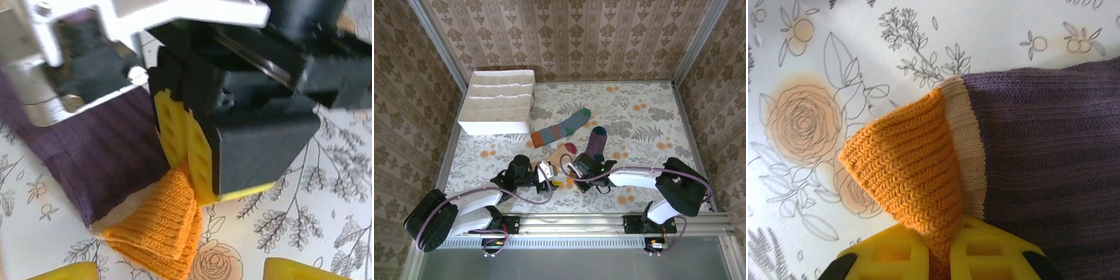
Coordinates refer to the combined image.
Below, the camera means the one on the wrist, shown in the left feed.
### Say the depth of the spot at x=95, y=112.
0.230 m

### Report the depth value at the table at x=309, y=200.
0.202 m

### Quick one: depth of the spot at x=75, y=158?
0.210 m

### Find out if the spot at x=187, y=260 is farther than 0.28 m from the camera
no

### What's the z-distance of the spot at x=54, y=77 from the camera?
0.093 m

